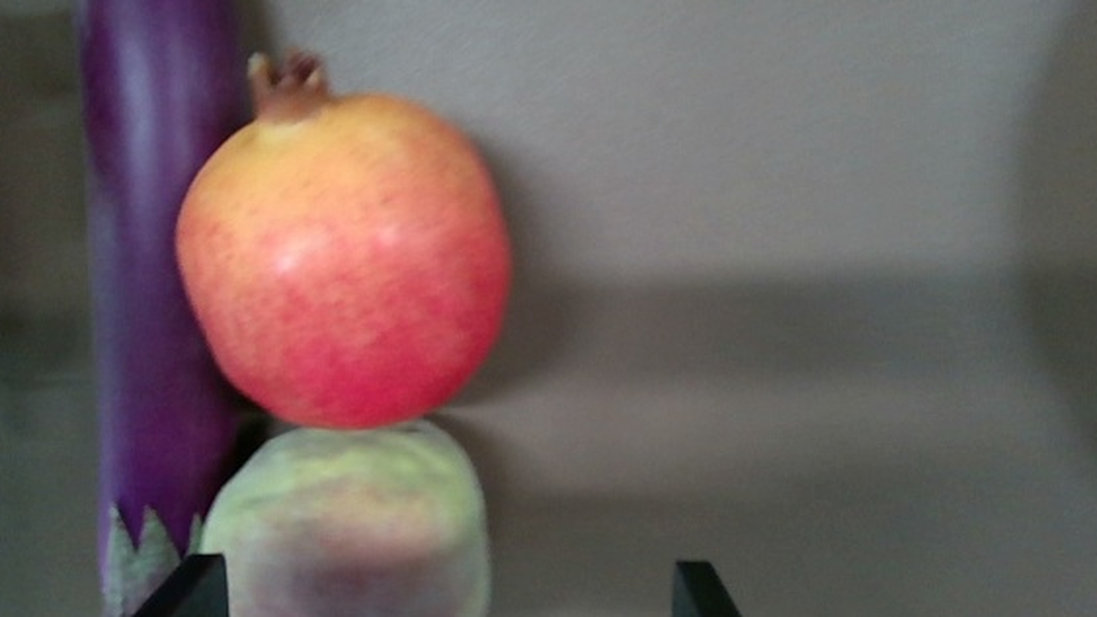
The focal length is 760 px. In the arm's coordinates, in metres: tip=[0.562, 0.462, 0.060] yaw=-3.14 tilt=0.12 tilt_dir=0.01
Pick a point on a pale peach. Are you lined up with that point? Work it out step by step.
Pale peach: pixel (348, 598)
Spot straight below the gripper: (476, 523)
Gap right in the picture ~ -0.025 m
Gap up in the picture ~ -0.008 m
Picture right, in the arm's axes = (cos(yaw), sin(yaw)) = (cos(-3.14), sin(-3.14)) = (-1.000, -0.002)
Picture up, in the arm's axes = (-sin(yaw), cos(yaw)) = (0.002, -1.000)
Move = gap right * picture right + gap up * picture up = -0.025 * (-1.000, -0.002) + (-0.008) * (0.002, -1.000) = (0.025, 0.008) m
New position = tip + move = (0.562, 0.462) + (0.025, 0.008) = (0.587, 0.470) m
Length of the move = sqrt(0.025**2 + 0.008**2) = 0.026 m
Lined up (within 0.02 m)? 0.026 >= 0.02, so no
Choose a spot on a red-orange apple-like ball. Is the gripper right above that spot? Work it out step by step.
Red-orange apple-like ball: pixel (348, 258)
Spot straight below the gripper: (476, 523)
Gap right in the picture ~ -0.019 m
Gap up in the picture ~ 0.069 m
Picture right, in the arm's axes = (cos(yaw), sin(yaw)) = (cos(-3.14), sin(-3.14)) = (-1.000, -0.002)
Picture up, in the arm's axes = (-sin(yaw), cos(yaw)) = (0.002, -1.000)
Move = gap right * picture right + gap up * picture up = -0.019 * (-1.000, -0.002) + 0.069 * (0.002, -1.000) = (0.019, -0.069) m
New position = tip + move = (0.562, 0.462) + (0.019, -0.069) = (0.581, 0.393) m
Length of the move = sqrt(0.019**2 + (-0.069)**2) = 0.072 m
Lined up (within 0.02 m)? 0.072 >= 0.02, so no
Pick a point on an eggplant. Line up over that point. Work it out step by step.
Eggplant: pixel (151, 221)
Spot straight below the gripper: (476, 523)
Gap right in the picture ~ -0.082 m
Gap up in the picture ~ 0.077 m
Picture right, in the arm's axes = (cos(yaw), sin(yaw)) = (cos(-3.14), sin(-3.14)) = (-1.000, -0.002)
Picture up, in the arm's axes = (-sin(yaw), cos(yaw)) = (0.002, -1.000)
Move = gap right * picture right + gap up * picture up = -0.082 * (-1.000, -0.002) + 0.077 * (0.002, -1.000) = (0.082, -0.077) m
New position = tip + move = (0.562, 0.462) + (0.082, -0.077) = (0.644, 0.385) m
Length of the move = sqrt(0.082**2 + (-0.077)**2) = 0.112 m
Lined up before the move (within 0.02 m)? 0.112 >= 0.02, so no
